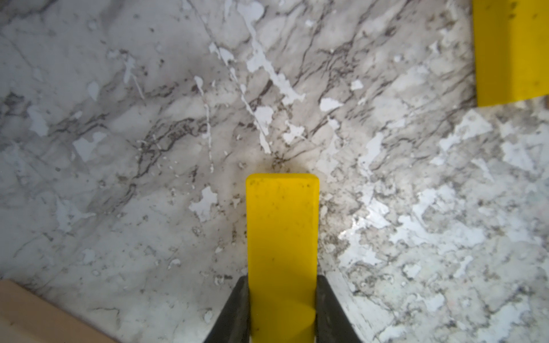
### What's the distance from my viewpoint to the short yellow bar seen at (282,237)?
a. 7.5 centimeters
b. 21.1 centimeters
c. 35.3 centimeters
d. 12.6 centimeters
a

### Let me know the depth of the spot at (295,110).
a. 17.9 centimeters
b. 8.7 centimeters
b

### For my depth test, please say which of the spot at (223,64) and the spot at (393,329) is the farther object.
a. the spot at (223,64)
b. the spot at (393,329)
b

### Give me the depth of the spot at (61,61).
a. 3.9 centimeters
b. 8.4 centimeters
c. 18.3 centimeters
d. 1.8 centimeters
b

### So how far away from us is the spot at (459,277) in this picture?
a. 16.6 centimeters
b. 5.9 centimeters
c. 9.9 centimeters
c

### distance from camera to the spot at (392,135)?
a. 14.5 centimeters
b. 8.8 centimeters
b

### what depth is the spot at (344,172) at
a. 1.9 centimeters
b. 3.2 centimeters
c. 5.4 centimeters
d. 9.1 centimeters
d

